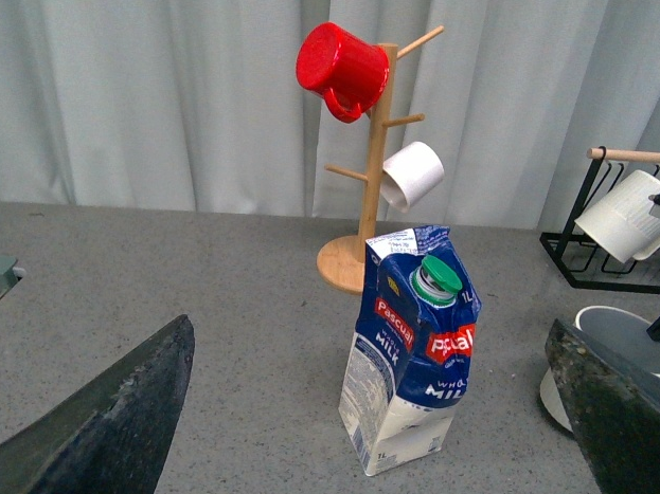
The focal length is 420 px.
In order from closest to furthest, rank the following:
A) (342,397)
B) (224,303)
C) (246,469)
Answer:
(246,469) → (342,397) → (224,303)

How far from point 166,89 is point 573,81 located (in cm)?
57.3

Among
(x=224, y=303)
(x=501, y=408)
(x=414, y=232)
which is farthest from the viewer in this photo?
(x=224, y=303)

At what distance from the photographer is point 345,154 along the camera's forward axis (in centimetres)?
63.7

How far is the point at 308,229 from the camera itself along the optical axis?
675 millimetres

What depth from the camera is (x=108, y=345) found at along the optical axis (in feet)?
1.467

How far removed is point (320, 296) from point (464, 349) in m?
0.290

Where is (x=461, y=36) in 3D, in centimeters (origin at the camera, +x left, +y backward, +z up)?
(-17.2, -55.7, 27.6)

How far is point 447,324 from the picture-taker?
26.8 centimetres

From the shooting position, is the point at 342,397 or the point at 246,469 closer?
the point at 246,469

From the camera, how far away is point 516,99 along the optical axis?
607 mm

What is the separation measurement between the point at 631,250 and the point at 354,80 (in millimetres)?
412

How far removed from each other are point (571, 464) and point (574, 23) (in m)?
0.528

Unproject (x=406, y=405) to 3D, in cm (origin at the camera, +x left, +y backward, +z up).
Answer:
(-5.2, -28.6, -10.8)

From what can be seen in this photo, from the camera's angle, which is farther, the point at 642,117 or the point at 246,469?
the point at 642,117

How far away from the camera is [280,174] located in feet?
2.194

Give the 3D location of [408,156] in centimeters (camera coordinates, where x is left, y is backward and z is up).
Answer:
(-9.6, -52.1, 11.1)

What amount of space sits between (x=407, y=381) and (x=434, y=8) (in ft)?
1.569

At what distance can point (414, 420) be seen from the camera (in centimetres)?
29.3

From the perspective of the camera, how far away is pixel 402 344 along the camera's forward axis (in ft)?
0.970

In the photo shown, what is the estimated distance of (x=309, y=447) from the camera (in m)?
0.362

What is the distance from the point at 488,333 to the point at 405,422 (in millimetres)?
246
